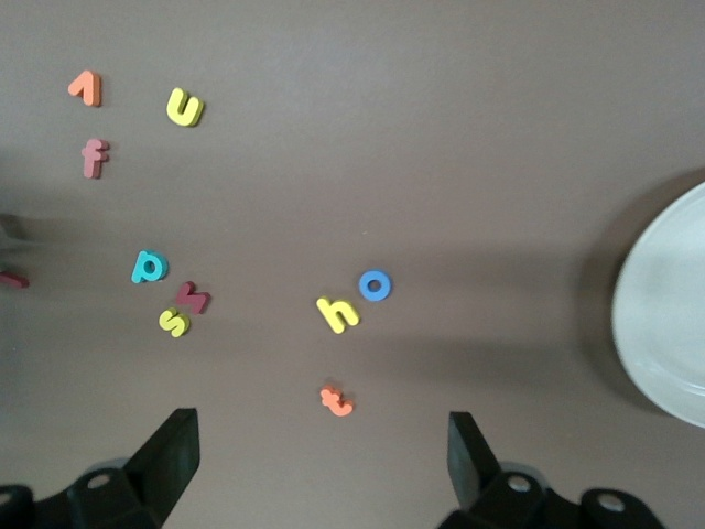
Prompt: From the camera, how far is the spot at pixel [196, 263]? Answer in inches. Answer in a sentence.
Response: From where the picture was taken, the spot at pixel [196, 263] is about 14.6 in away.

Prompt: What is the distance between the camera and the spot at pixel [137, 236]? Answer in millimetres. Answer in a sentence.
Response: The distance from the camera to the spot at pixel [137, 236] is 372 mm.

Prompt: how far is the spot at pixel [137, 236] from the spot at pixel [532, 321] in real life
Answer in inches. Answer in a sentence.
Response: The distance of the spot at pixel [532, 321] from the spot at pixel [137, 236] is about 13.4 in.

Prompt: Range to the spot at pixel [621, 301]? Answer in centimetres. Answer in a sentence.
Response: The z-distance from the camera to the spot at pixel [621, 301] is 30.6 cm.

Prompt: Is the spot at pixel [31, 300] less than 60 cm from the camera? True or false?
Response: true

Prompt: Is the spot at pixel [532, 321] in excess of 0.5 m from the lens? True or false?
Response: false

